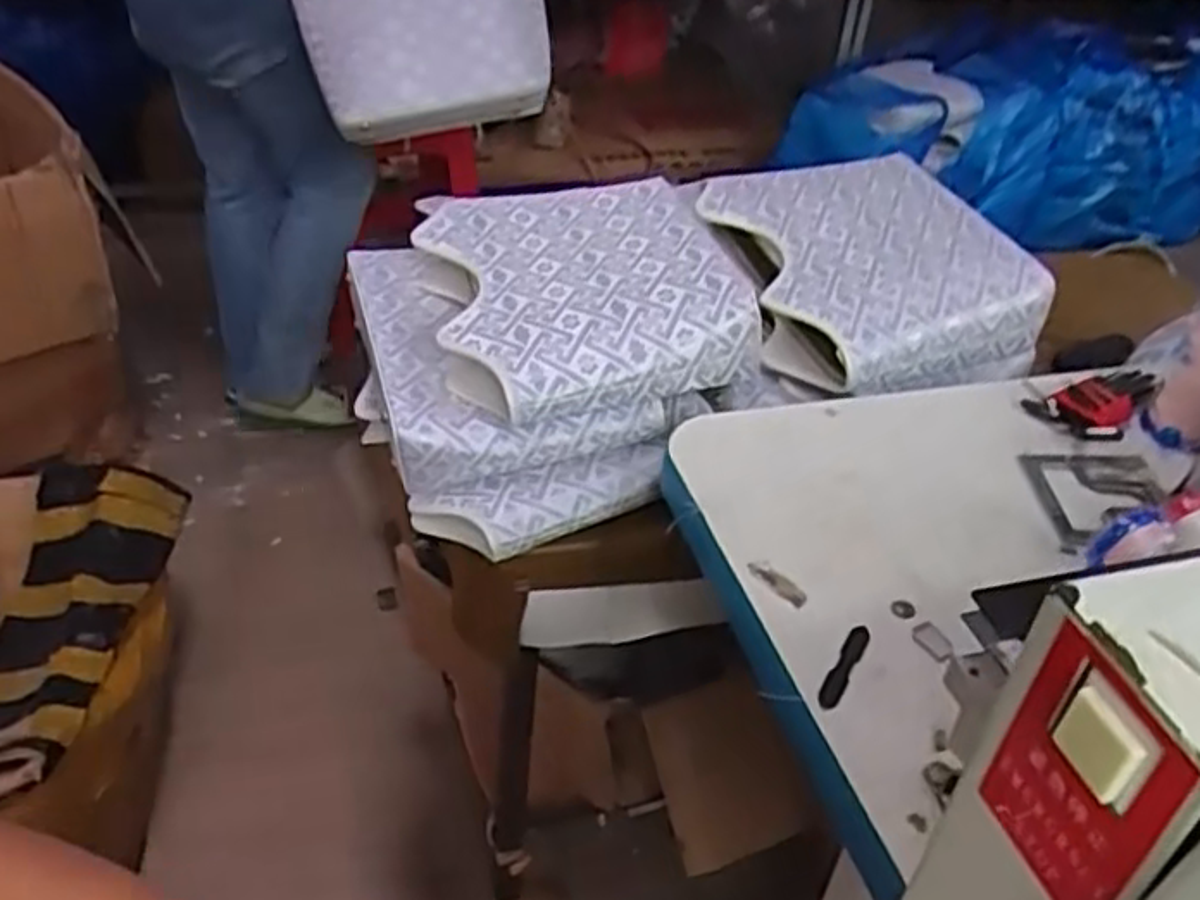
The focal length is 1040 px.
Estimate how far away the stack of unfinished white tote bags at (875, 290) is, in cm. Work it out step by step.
Endpoints: (701, 190), (1029, 369)
Physical span ≈ 36.7 cm
Span in the image = sqrt((1029 - 701)^2 + (369 - 190)^2) = 374 px
Depth = focal length * physical span / span in the image = 1040 * 36.7 / 374 = 102.1 cm
